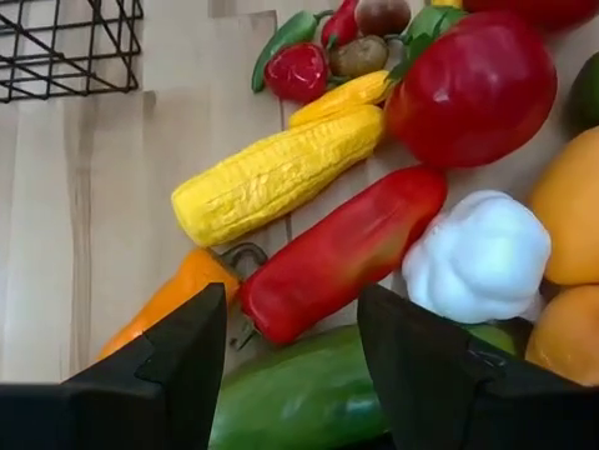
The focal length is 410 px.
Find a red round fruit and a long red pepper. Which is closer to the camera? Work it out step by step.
Red round fruit: at (468, 86), depth: about 16.0 cm
Long red pepper: at (342, 251), depth: about 18.6 cm
Compare the depths: 16.0 < 18.6
Answer: red round fruit
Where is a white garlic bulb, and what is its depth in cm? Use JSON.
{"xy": [477, 254], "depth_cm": 15.6}
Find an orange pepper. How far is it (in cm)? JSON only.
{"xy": [170, 296], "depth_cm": 19.9}
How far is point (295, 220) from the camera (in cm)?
22.3
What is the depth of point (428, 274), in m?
0.174
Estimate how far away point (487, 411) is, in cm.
5.5
